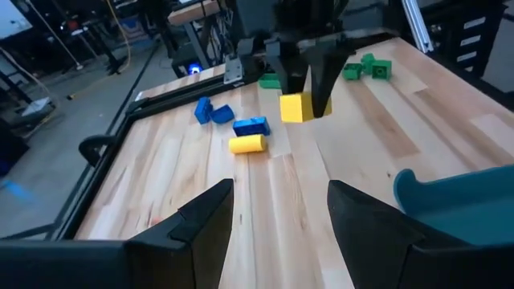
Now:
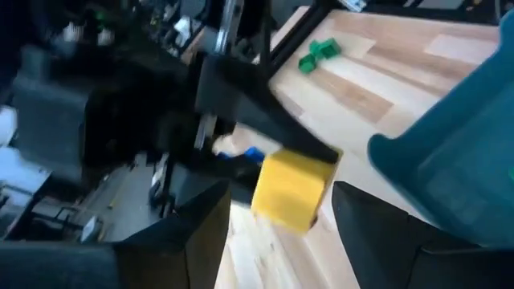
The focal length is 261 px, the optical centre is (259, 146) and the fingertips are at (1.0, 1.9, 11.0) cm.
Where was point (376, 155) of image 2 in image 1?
[400, 189]
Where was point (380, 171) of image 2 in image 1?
[401, 205]
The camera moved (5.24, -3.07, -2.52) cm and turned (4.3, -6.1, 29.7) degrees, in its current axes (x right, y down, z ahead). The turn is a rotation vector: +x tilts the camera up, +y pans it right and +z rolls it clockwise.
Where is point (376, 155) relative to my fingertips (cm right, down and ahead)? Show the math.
Same point in image 1: (400, 189)
Lens distortion: small
Corrected for the turn = (400, 189) rotated by (-4.3, 6.1, -29.7) degrees = (446, 123)
Shift in x = 446 - 376 = 70 px
Pixels from centre = 446 - 259 = 187 px
Depth = (focal length · move right - pixels from centre · move ahead) / shift = (261 · 5.24 - 187 · (-2.52)) / 70 = (1367.64 - (-471.24)) / 70 = 1838.88 / 70 = 26.3 cm
Right of the camera = (x - centre x) · depth / focal length = (376 - 259) · 26.3 / 261 = 11.8 cm
Down from the camera = (y - centre y) · depth / focal length = (155 - 146) · 26.3 / 261 = 0.9 cm
Offset = (right, down, depth) - fingertips = (11.8, 0.9, 26.3) - (1.0, 1.9, 11.0) = (10.8, -1.0, 15.3) cm
Between the fingers? no
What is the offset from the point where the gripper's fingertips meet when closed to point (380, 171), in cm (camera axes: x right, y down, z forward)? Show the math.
Same point in image 1: (401, 205)
Lens distortion: small
Corrected for the turn = (401, 205) rotated by (-4.3, 6.1, -29.7) degrees = (457, 137)
Shift in x = 457 - 380 = 77 px
Pixels from centre = 457 - 259 = 198 px
Depth = (focal length · move right - pixels from centre · move ahead) / shift = (261 · 5.24 - 198 · (-2.52)) / 77 = (1367.64 - (-498.96)) / 77 = 1866.6 / 77 = 24.2 cm
Right of the camera = (x - centre x) · depth / focal length = (380 - 259) · 24.2 / 261 = 11.2 cm
Down from the camera = (y - centre y) · depth / focal length = (171 - 146) · 24.2 / 261 = 2.3 cm
Offset = (right, down, depth) - fingertips = (11.2, 2.3, 24.2) - (1.0, 1.9, 11.0) = (10.2, 0.4, 13.2) cm
Between the fingers? no
